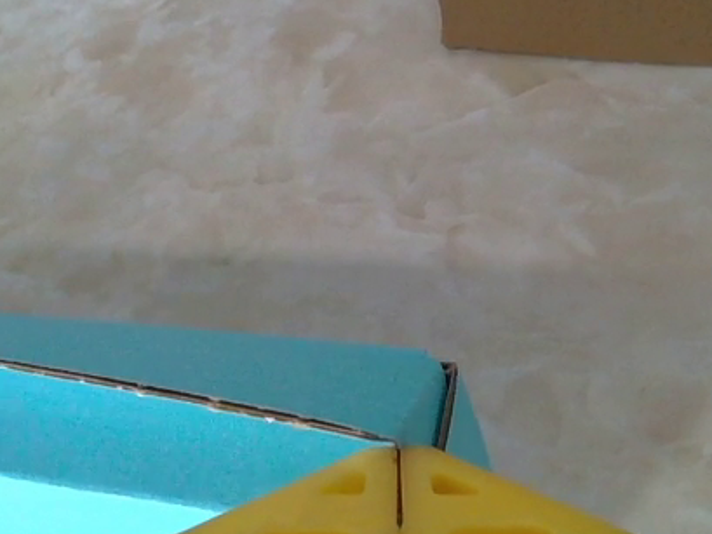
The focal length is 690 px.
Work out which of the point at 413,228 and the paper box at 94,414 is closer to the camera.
the paper box at 94,414

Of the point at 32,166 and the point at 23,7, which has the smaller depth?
the point at 32,166

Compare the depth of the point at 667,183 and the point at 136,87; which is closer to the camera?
the point at 667,183

